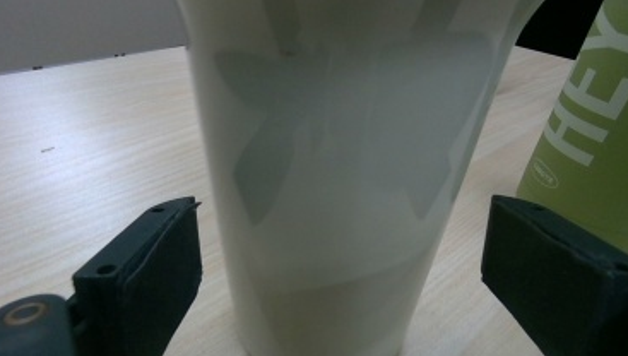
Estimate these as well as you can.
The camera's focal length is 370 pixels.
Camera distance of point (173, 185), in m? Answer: 0.245 m
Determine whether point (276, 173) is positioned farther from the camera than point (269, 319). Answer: no
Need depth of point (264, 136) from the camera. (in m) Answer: 0.084 m
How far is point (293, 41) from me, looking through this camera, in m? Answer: 0.071 m
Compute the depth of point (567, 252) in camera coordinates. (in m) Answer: 0.071 m
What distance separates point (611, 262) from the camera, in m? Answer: 0.065 m
